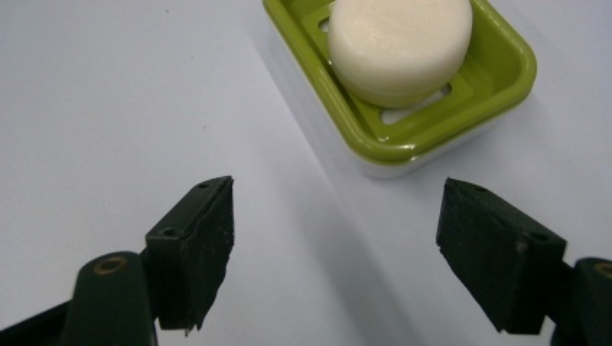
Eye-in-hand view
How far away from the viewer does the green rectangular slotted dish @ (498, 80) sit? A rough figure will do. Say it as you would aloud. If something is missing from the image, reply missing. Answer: Fifteen centimetres.
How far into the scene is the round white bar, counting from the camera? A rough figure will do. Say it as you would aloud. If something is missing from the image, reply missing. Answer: Thirteen centimetres.
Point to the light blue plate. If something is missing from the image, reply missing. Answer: missing
